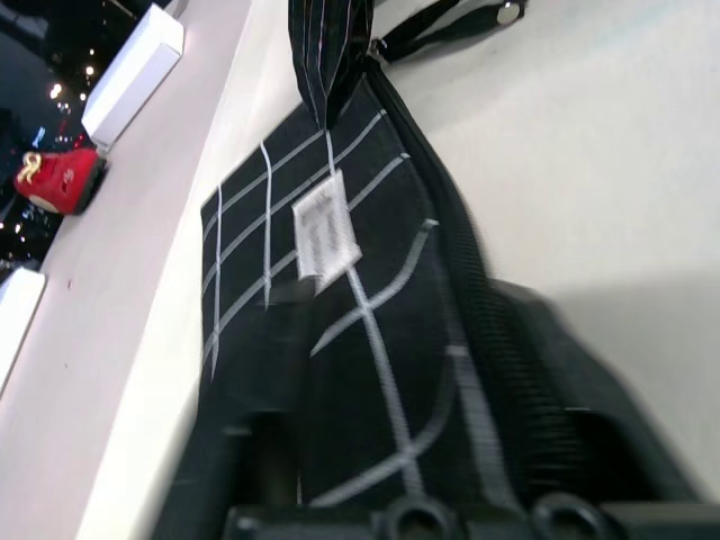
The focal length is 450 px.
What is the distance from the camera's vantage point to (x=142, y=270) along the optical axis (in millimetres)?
301

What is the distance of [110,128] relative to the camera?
0.55 metres

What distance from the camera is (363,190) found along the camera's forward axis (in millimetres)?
152

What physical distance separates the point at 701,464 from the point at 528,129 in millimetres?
93

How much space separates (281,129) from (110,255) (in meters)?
0.23

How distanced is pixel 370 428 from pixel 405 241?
5.2 cm

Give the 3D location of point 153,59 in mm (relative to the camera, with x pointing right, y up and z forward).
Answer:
(-237, 240, 507)

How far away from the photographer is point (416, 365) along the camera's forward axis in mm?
104

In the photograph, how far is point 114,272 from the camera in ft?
1.12

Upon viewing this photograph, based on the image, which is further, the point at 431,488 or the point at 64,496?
the point at 64,496

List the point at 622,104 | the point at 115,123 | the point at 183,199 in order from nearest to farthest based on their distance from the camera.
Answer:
the point at 622,104
the point at 183,199
the point at 115,123

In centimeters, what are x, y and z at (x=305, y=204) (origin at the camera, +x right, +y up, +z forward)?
(-2.1, 2.5, 17.4)

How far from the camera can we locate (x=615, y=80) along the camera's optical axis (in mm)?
119

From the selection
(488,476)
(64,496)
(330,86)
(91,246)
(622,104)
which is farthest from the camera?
(91,246)

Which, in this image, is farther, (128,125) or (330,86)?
(128,125)

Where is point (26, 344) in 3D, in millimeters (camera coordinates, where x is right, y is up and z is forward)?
(-338, -77, 446)

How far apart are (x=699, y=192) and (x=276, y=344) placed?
0.302ft

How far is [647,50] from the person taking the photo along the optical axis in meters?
0.12

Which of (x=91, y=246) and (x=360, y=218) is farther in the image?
(x=91, y=246)

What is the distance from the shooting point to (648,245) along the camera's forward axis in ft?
0.31

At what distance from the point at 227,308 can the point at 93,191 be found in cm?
46.0

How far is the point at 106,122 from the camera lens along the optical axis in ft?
1.79

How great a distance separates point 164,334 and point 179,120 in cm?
24.1
